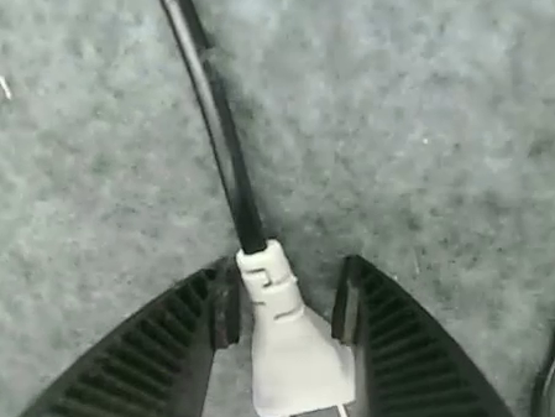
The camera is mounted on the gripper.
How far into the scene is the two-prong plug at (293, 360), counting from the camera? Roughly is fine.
0.12 metres
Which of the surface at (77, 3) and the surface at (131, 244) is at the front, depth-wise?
the surface at (77, 3)
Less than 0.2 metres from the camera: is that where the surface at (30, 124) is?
yes
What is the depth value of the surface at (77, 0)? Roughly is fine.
0.10 metres
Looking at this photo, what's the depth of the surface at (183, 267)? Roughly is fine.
0.12 metres
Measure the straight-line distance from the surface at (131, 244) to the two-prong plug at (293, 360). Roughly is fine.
0.04 metres
